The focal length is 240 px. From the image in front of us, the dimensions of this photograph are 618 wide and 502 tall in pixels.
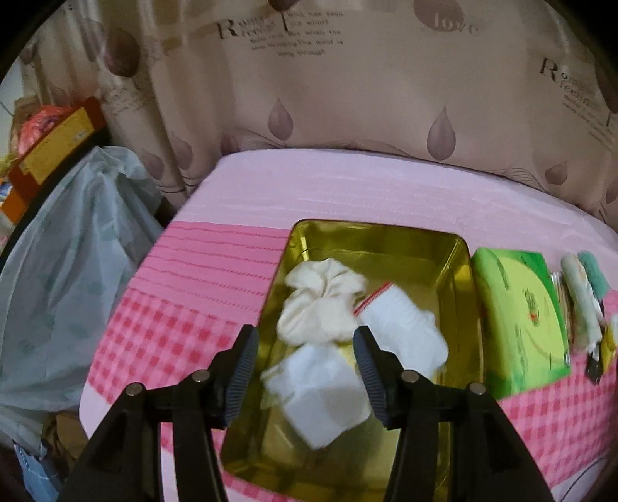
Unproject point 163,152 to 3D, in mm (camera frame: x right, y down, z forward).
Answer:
(-309, -242, 406)

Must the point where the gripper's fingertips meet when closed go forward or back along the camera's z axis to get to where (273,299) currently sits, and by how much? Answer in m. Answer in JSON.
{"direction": "forward", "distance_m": 0.063}

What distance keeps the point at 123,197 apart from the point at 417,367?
789 millimetres

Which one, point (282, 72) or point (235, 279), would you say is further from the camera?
point (282, 72)

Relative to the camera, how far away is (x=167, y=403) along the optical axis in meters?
0.063

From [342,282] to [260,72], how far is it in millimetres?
377

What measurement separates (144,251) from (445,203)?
81.0 cm

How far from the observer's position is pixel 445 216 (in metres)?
0.279

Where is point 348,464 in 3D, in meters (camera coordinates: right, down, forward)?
(0.035, 0.163, 0.138)

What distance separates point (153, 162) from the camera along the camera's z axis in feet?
1.359

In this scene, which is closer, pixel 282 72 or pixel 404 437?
pixel 404 437

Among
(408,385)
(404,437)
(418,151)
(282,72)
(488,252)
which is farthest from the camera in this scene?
(418,151)

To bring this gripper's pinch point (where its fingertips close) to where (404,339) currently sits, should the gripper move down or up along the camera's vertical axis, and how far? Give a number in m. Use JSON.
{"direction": "down", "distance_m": 0.022}

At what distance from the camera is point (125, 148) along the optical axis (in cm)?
52.0

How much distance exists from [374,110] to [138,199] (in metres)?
0.728

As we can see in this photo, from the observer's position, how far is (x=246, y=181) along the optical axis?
387mm

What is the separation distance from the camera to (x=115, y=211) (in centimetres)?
50.9

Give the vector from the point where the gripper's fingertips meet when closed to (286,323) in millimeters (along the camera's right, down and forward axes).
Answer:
(-14, 10, 45)

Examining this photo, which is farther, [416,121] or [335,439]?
[416,121]

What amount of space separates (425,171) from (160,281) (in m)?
0.439

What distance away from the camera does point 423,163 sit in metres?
0.349

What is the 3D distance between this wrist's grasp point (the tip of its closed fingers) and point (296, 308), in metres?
0.050

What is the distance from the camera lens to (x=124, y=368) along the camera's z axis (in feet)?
0.675

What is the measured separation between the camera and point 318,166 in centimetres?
37.9

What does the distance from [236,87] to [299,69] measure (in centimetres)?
13.7

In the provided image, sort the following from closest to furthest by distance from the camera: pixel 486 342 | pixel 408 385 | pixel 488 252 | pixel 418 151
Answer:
1. pixel 408 385
2. pixel 486 342
3. pixel 488 252
4. pixel 418 151

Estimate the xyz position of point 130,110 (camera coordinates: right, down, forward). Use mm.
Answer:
(-350, -306, 300)
